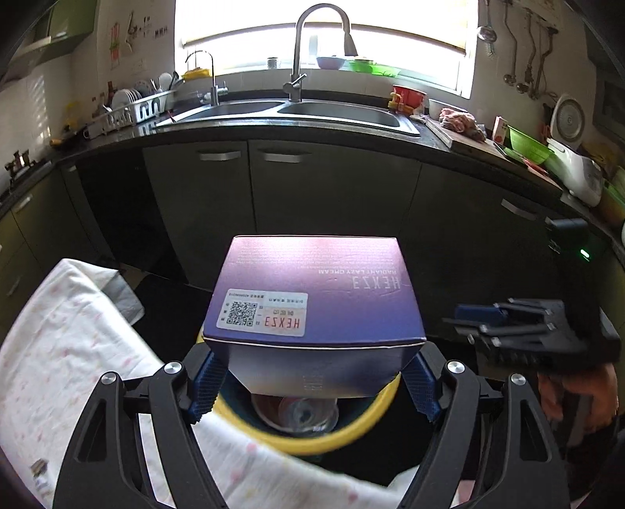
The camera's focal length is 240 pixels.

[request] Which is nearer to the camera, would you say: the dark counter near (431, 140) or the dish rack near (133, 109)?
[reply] The dark counter.
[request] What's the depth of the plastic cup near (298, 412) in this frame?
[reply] 23.4 centimetres.
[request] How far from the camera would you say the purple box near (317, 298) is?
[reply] 8.3 centimetres.
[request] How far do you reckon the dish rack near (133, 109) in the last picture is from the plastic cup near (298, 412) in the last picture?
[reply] 122.2 centimetres.
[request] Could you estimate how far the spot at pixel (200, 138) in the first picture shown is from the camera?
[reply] 52.1 centimetres.
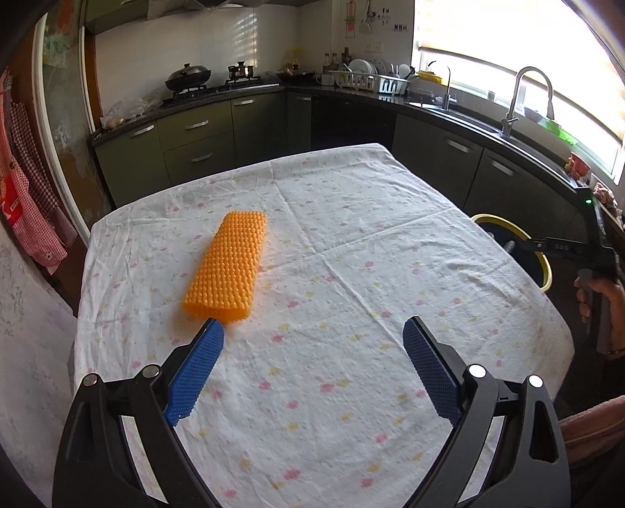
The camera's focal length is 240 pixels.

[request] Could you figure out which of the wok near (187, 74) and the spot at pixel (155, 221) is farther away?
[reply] The wok near (187, 74).
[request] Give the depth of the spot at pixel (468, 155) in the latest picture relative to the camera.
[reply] 66.5 centimetres.
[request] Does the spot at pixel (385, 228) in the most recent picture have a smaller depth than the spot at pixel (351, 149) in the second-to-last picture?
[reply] Yes.
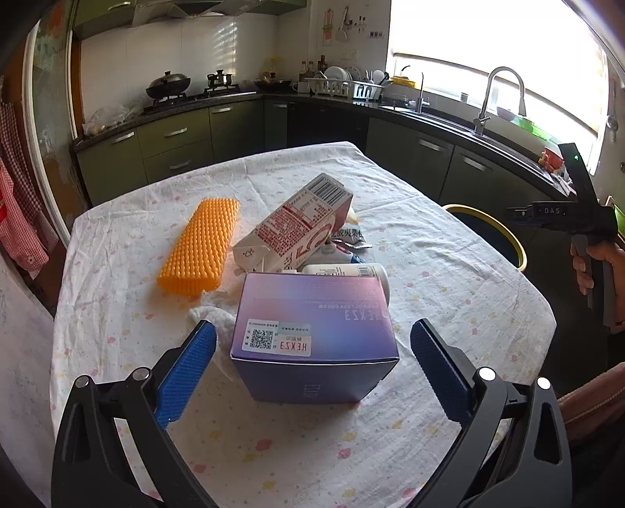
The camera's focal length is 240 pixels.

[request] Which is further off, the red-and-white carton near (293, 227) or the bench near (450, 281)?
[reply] The bench.
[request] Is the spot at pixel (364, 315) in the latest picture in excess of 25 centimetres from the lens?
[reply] No.
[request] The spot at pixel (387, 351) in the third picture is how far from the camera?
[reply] 9.9 centimetres.
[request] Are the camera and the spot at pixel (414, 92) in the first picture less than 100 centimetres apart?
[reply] Yes.
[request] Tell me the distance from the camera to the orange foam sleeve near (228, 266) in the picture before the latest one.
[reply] 21.8 centimetres.
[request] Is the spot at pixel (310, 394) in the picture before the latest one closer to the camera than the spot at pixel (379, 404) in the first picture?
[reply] Yes.
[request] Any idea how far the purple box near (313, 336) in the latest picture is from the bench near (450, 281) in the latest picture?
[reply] 20.7 centimetres.
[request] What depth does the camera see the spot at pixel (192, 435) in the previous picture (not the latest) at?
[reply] 13.0 centimetres.
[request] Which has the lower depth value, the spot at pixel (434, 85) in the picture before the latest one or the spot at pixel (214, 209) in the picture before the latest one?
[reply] The spot at pixel (214, 209) in the picture before the latest one.
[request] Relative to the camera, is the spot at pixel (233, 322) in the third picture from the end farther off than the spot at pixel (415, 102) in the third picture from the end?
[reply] No.
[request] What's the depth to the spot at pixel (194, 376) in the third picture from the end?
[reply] 7.1 centimetres.
